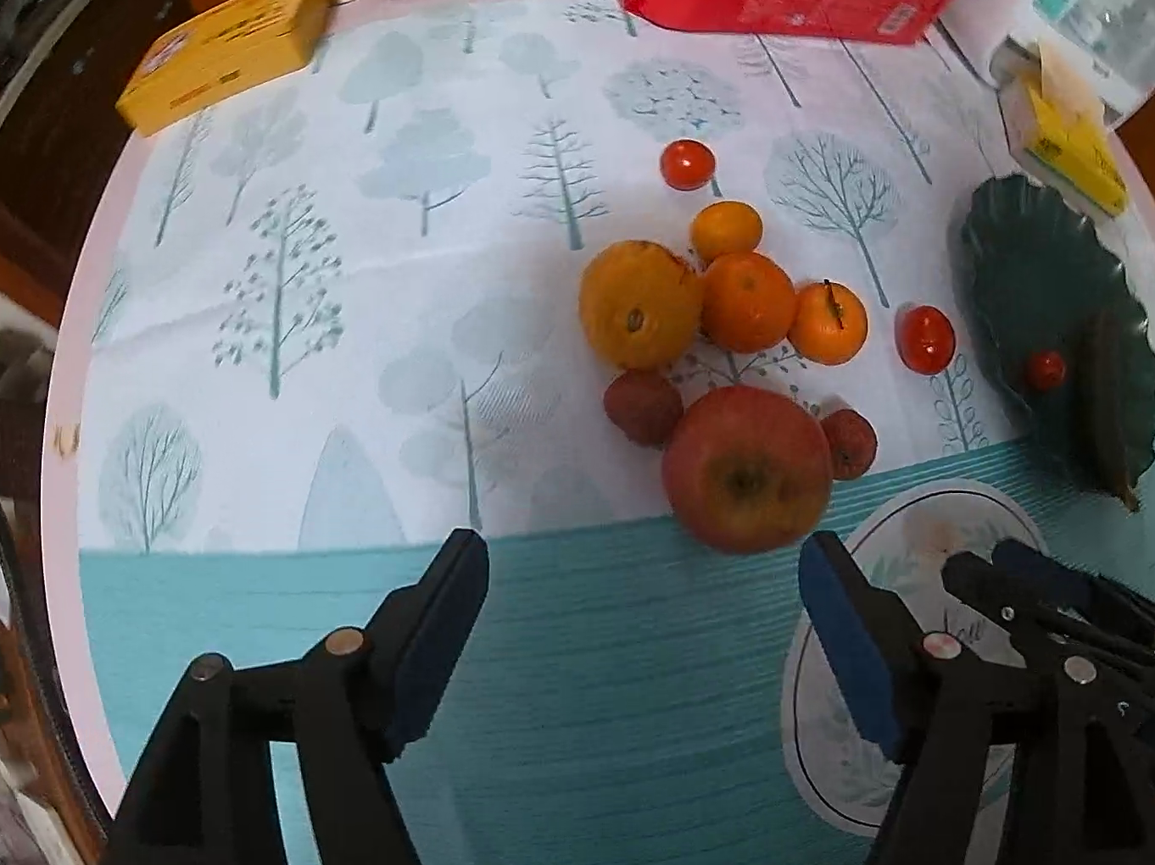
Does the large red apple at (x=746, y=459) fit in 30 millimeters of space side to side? No
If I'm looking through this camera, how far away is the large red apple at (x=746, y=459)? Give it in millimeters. 176 millimeters
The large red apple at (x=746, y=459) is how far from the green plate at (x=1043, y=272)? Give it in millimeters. 312 millimeters
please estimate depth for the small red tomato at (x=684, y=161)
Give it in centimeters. 24.8 centimeters
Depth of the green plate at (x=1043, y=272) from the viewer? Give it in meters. 0.292 meters
